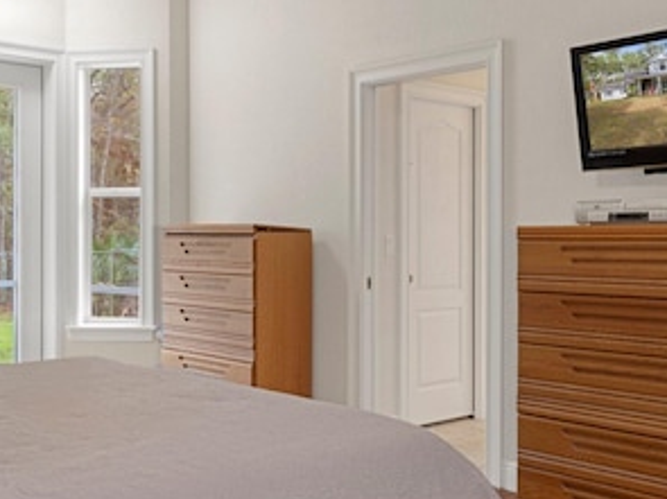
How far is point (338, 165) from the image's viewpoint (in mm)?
4840

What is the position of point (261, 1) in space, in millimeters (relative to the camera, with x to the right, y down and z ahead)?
(-449, -1516, 5238)

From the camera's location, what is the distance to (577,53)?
11.9 ft

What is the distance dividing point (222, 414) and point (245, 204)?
136 inches

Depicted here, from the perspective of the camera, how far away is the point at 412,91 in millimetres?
5276

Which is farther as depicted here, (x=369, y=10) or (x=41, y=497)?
(x=369, y=10)

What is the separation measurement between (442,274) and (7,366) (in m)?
3.41

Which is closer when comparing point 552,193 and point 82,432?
point 82,432

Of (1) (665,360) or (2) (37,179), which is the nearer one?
(1) (665,360)

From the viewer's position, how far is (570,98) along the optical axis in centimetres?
385

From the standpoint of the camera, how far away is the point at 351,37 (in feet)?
15.5

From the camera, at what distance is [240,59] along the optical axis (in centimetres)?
538

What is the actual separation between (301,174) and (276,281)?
693mm

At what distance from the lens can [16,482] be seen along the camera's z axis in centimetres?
136

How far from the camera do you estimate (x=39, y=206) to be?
5.66 meters

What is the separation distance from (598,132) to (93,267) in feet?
11.2

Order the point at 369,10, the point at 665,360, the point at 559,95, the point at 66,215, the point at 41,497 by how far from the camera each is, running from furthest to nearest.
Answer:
the point at 66,215, the point at 369,10, the point at 559,95, the point at 665,360, the point at 41,497

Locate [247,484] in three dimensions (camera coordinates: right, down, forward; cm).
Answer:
(-16, 42, 154)

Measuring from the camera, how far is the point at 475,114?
5.90m

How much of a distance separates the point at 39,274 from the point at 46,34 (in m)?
1.60

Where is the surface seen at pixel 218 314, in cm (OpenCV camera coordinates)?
(-65, 37, 481)

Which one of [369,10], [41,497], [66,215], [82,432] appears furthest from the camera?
[66,215]

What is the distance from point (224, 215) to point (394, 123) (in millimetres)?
1220
